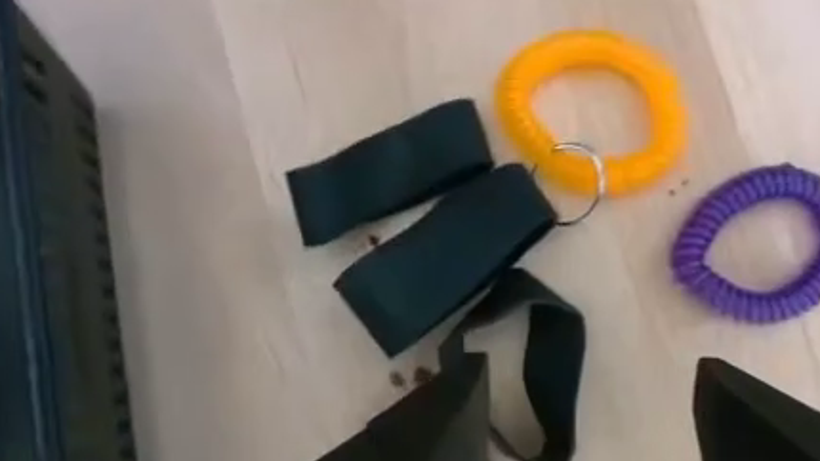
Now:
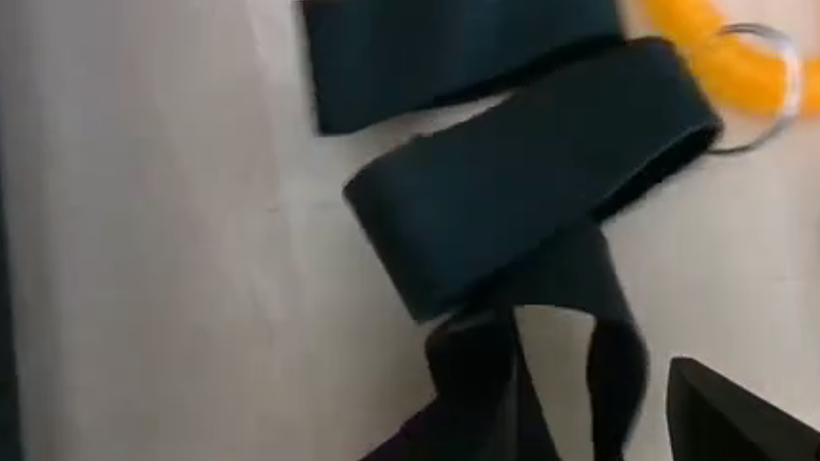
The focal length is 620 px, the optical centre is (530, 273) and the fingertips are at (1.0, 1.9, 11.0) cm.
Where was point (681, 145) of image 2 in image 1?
[535, 231]
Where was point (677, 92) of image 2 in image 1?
[527, 201]
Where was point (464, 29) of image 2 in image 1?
[390, 172]
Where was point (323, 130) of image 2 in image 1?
[308, 244]
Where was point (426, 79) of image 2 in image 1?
[370, 205]
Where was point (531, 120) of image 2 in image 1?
[441, 230]
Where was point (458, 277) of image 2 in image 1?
[412, 329]
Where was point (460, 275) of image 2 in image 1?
[413, 328]
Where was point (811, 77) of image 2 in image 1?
[617, 170]
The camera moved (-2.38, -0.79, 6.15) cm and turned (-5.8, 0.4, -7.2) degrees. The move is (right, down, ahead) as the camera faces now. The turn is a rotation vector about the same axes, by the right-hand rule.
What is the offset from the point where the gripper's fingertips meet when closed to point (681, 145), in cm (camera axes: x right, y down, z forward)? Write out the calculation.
Same point in image 1: (535, 231)
Lens distortion: small
With the camera's turn undone = (535, 231) rotated by (5.8, -0.4, 7.2) degrees = (540, 168)
Shift in x = 540 - 681 = -141 px
Pixels from centre = 540 - 530 = 10 px
Depth = (focal length × move right - pixels from centre × move ahead) / shift = (620 × (-2.38) - 10 × 6.15) / (-141) = (-1475.6 - 61.5) / (-141) = -1537.1 / (-141) = 10.9 cm
Right of the camera = (x - centre x) × depth / focal length = (681 - 530) × 10.9 / 620 = 2.7 cm
Down from the camera = (y - centre y) × depth / focal length = (145 - 273) × 10.9 / 620 = -2.3 cm
From the fingertips = (right, down, depth) - fingertips = (2.7, -2.3, 10.9) - (1.0, 1.9, 11.0) = (1.7, -4.2, -0.1) cm
Would closing now pinch that exact spot? no
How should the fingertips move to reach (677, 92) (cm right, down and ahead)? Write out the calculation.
Same point in image 1: (527, 201)
Lens distortion: small
With the camera's turn undone = (527, 201) rotated by (5.8, -0.4, 7.2) degrees = (536, 136)
Shift in x = 536 - 677 = -141 px
Pixels from centre = 536 - 530 = 6 px
Depth = (focal length × move right - pixels from centre × move ahead) / shift = (620 × (-2.38) - 6 × 6.15) / (-141) = (-1475.6 - 36.9) / (-141) = -1512.5 / (-141) = 10.7 cm
Right of the camera = (x - centre x) × depth / focal length = (677 - 530) × 10.7 / 620 = 2.5 cm
Down from the camera = (y - centre y) × depth / focal length = (92 - 273) × 10.7 / 620 = -3.1 cm
From the fingertips = (right, down, depth) - fingertips = (2.5, -3.1, 10.7) - (1.0, 1.9, 11.0) = (1.5, -5.0, -0.3) cm
Would closing now pinch that exact spot? no
